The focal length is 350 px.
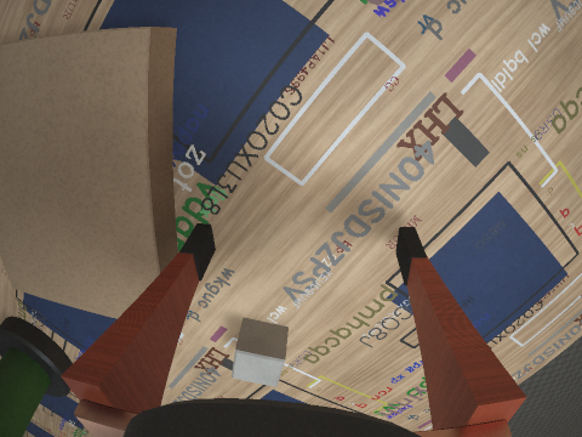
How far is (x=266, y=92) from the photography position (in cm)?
14.1

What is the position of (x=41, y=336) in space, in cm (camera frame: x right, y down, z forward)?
(-21.5, 9.9, 23.5)

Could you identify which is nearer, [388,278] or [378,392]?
[388,278]

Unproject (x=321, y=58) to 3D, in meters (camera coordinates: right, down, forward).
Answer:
(0.012, -0.065, 0.133)

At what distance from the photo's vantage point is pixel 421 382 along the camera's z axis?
22.6cm

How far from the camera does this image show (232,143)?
15.3 cm

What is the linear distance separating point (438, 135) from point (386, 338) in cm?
12.8

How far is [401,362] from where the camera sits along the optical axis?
21.5 cm

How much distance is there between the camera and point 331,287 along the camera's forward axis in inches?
7.35

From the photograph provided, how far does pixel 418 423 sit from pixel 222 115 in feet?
0.939

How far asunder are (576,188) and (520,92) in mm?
69

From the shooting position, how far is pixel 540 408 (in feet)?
4.305

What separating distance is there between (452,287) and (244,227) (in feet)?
0.395

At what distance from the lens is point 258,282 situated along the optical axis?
18.9 cm

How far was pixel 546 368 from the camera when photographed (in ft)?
3.746

